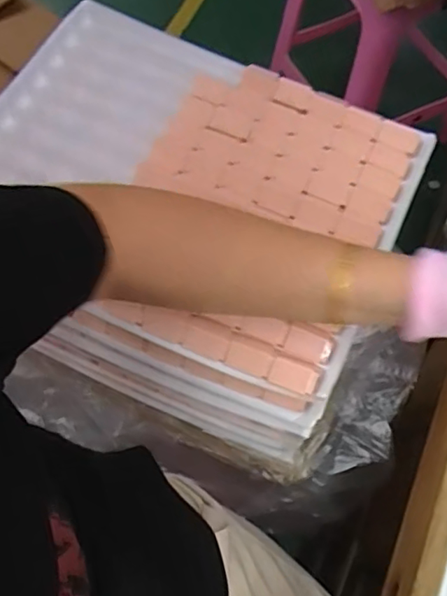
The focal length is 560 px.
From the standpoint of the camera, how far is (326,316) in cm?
37.8

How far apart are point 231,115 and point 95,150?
5.39 inches

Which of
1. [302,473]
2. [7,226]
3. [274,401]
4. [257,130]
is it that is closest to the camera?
[7,226]

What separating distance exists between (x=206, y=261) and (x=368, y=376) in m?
0.37

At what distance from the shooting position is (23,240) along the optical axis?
1.181 feet

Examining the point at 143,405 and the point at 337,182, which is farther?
the point at 143,405

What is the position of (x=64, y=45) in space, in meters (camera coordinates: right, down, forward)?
(-0.166, -0.262, 0.617)

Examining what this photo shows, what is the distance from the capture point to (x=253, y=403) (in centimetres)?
49.2

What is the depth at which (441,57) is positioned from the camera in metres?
1.23

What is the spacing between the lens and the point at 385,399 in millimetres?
635

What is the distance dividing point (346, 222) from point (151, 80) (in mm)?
256

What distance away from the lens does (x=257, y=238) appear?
0.36m

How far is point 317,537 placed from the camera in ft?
3.00

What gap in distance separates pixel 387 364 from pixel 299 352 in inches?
9.79

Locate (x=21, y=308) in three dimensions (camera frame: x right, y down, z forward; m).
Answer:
(-0.136, 0.008, 0.388)

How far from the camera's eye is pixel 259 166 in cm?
52.6

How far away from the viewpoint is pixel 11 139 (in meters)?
0.56

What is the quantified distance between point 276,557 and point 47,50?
56.5 centimetres

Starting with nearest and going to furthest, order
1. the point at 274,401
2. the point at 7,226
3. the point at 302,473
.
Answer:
the point at 7,226, the point at 274,401, the point at 302,473

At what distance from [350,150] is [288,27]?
0.95m

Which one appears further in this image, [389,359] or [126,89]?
[389,359]

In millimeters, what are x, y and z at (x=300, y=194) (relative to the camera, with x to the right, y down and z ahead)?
(71, -92, 515)

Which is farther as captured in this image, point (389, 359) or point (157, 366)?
point (389, 359)
